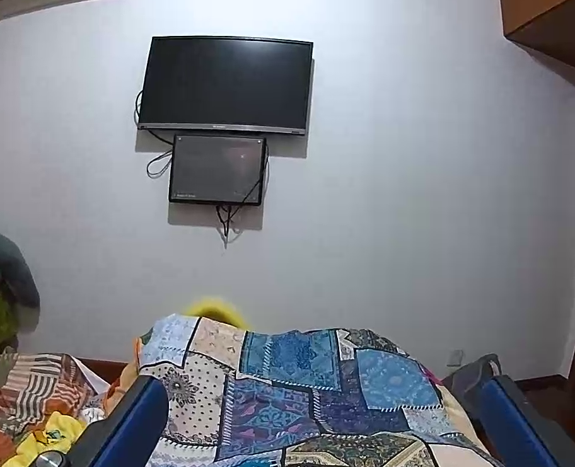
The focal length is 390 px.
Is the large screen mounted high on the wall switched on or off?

Switched off

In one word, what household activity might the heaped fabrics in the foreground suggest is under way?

Laundry

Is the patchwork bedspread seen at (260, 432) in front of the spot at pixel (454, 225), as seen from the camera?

Yes.

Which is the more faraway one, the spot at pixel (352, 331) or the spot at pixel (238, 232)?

The spot at pixel (238, 232).

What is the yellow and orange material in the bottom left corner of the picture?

Crumpled fabric

